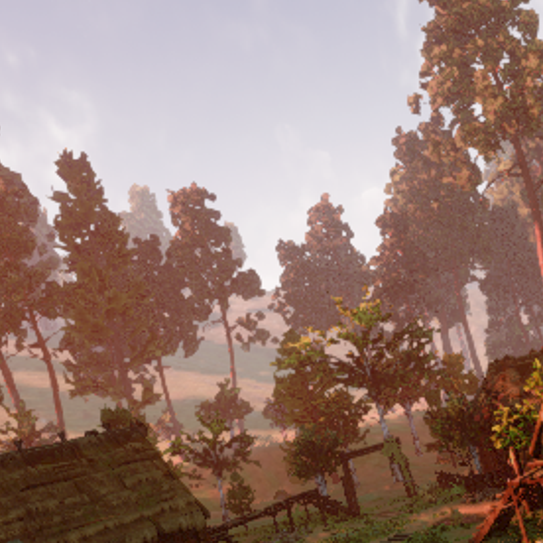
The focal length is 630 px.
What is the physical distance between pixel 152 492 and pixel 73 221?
149 ft

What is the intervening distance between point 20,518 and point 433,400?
31048 mm

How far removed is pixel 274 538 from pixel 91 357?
3702cm

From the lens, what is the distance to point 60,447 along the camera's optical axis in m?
27.5

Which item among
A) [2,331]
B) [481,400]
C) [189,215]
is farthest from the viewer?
[189,215]

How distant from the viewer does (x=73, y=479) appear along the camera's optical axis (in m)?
26.0

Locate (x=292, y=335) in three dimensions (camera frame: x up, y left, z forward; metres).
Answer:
(-5.92, -2.10, 56.02)

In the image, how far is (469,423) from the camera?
31.4 m

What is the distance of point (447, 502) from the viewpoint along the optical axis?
29.8 meters

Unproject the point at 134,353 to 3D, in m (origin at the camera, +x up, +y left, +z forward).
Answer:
(-8.48, 12.97, 64.48)

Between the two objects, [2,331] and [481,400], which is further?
[2,331]

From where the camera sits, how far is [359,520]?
32006 mm

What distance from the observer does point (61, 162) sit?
6886 cm

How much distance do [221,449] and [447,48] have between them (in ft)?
169

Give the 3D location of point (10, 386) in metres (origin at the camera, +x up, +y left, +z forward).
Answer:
(-11.96, 25.21, 66.48)

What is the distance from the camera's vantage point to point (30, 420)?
58.3 meters

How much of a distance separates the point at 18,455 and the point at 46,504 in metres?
3.06

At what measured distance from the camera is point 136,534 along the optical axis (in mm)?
23972

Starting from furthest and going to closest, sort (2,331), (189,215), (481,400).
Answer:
(189,215)
(2,331)
(481,400)

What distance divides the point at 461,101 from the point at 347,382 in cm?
4161

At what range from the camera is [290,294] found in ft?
258

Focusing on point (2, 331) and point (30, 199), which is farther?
point (30, 199)
